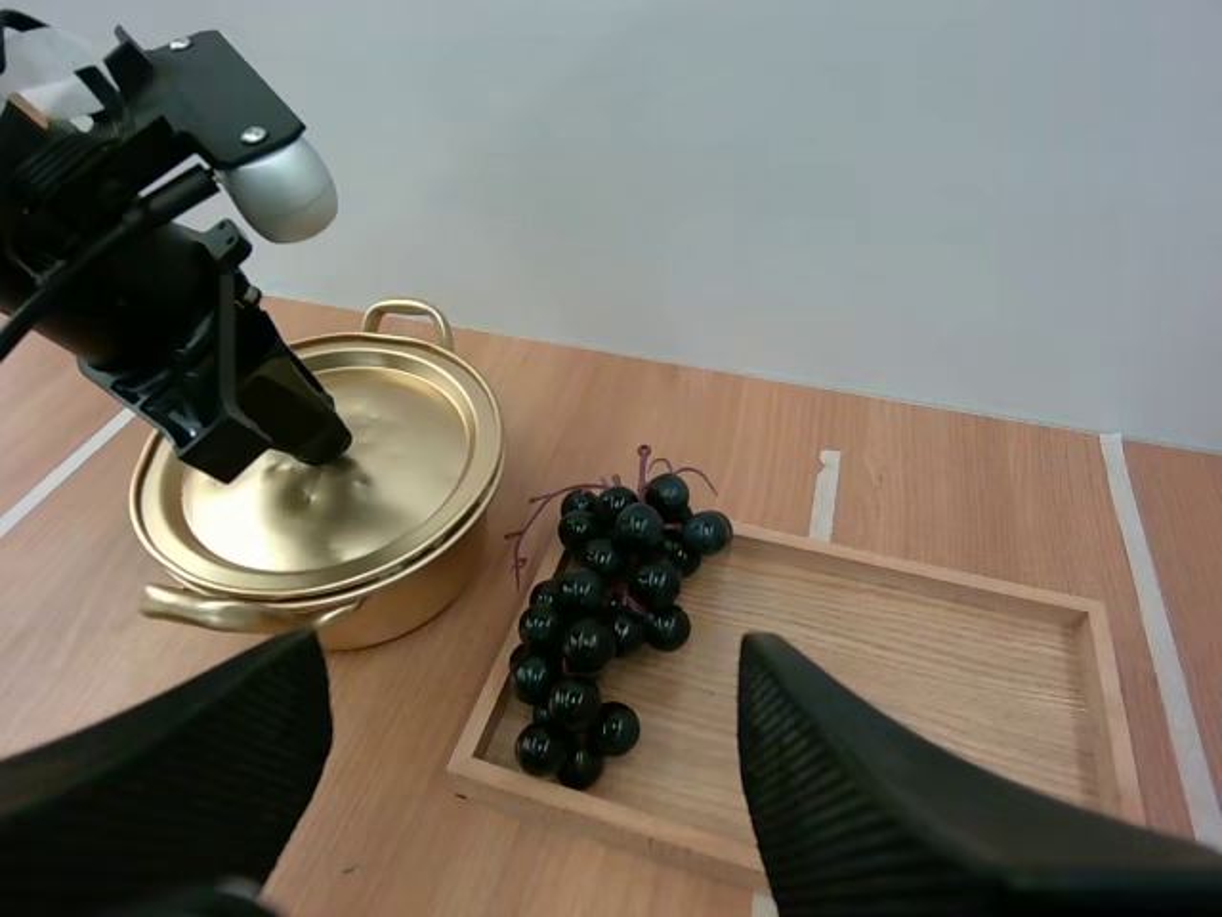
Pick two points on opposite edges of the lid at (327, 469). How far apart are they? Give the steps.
Physical size ≈ 16.4 cm
Endpoints: (172, 570), (476, 373)
Apparent size = sqrt((476 - 172)^2 + (570 - 373)^2) = 362 px
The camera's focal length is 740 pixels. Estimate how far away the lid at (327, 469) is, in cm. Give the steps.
Depth = focal length * physical size / apparent size = 740 * 16.4 / 362 = 33.5 cm
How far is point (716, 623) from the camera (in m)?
0.353
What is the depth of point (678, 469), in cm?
43.7
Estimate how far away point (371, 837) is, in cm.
29.7
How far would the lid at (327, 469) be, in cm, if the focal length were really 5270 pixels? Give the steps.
Depth = focal length * physical size / apparent size = 5270 * 16.4 / 362 = 238.8 cm
